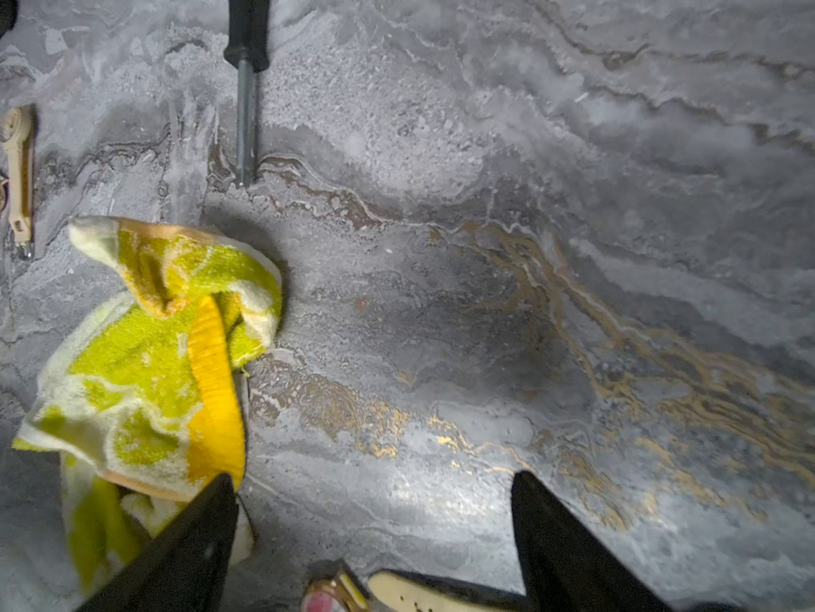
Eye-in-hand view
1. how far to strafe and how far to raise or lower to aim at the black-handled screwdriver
left: 7.3 cm, up: 11.6 cm
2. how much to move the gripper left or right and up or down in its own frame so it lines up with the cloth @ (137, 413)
left: 14.6 cm, down: 6.3 cm
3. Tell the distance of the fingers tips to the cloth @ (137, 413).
18.4 cm
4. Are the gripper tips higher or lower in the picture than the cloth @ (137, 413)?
lower
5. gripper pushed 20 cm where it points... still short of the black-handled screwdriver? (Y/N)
N
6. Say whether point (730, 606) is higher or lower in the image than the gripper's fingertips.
lower
